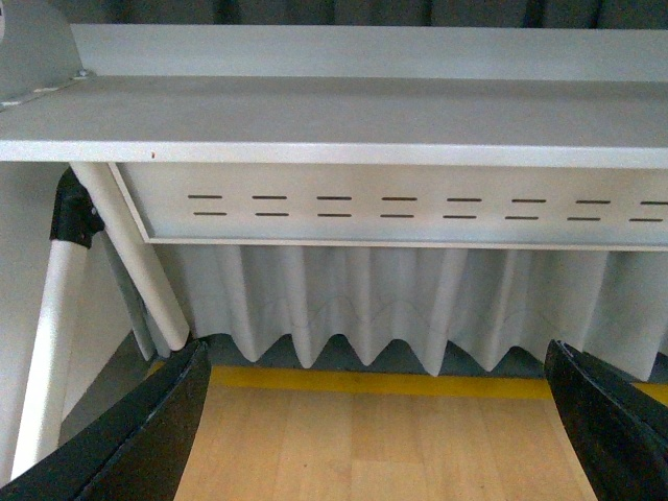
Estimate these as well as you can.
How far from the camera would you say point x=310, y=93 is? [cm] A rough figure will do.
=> Estimated at 48 cm.
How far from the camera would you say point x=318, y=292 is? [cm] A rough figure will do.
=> Estimated at 73 cm.
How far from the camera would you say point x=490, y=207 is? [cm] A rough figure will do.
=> Estimated at 53 cm.
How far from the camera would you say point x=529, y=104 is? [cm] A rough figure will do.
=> Estimated at 46 cm.
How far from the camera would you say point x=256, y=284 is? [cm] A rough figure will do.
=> Estimated at 74 cm.
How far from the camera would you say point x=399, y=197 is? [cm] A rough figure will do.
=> Estimated at 52 cm.
